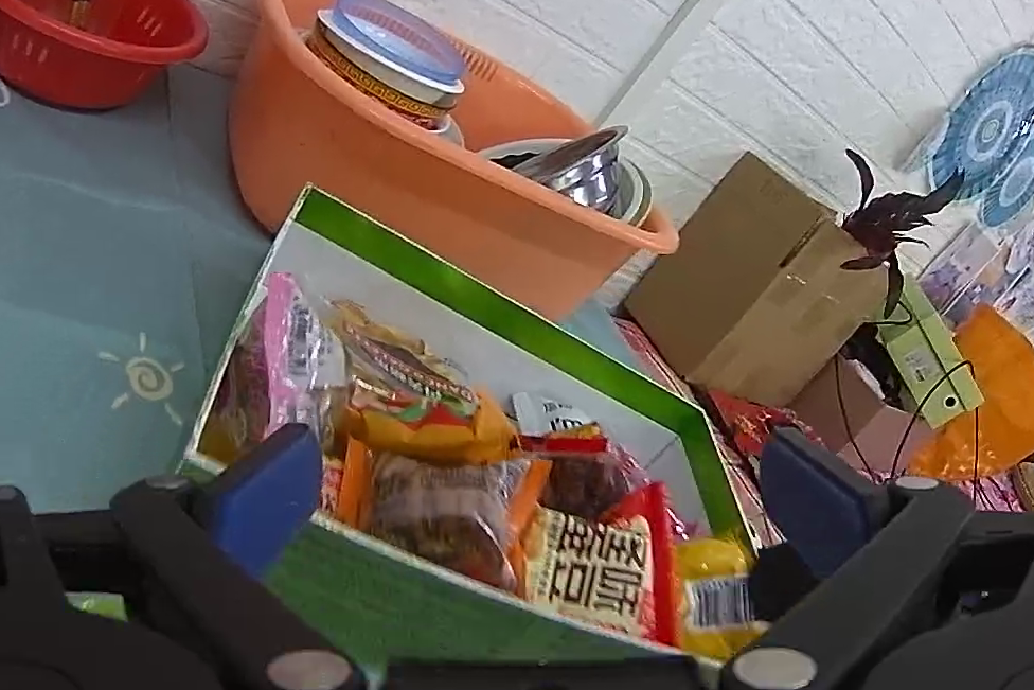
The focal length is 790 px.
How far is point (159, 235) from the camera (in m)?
0.381
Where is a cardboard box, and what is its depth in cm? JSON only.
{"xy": [754, 304], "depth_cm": 84.0}
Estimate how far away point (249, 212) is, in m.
0.457
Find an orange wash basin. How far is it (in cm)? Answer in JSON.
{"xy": [301, 127], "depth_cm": 40.7}
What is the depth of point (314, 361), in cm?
25.9
